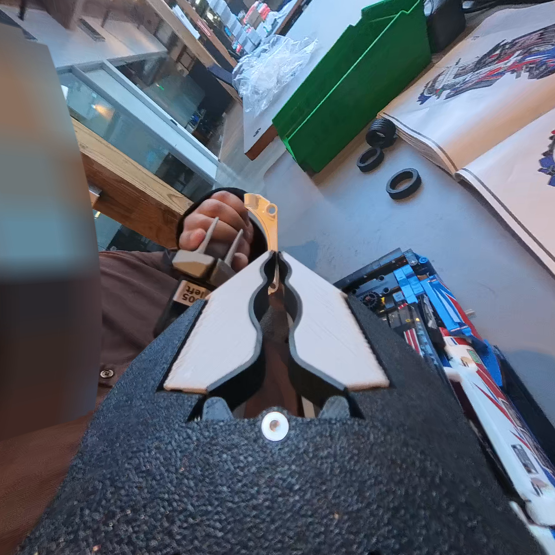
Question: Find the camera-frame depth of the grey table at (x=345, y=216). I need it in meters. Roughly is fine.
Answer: 0.39 m

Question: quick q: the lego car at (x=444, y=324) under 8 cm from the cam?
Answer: no

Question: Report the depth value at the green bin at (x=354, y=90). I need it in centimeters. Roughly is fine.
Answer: 42 cm

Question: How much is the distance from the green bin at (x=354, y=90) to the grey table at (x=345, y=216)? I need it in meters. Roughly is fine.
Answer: 0.24 m

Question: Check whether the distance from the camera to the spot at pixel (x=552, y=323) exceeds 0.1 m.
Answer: yes

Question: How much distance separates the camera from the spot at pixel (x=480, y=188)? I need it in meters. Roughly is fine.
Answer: 0.23 m

